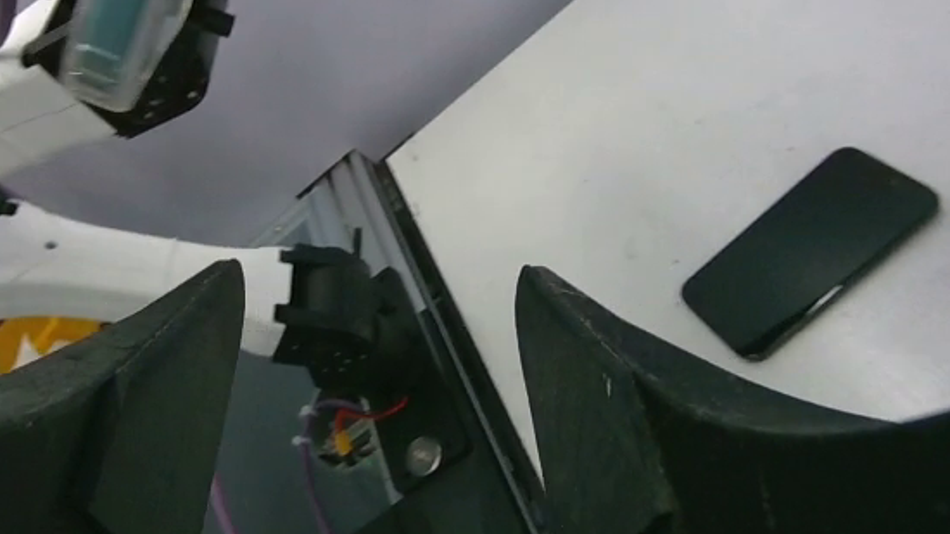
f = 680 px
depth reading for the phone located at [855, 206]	41.3 centimetres.
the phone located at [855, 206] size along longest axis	14.5 centimetres.
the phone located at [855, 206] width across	6.8 centimetres.
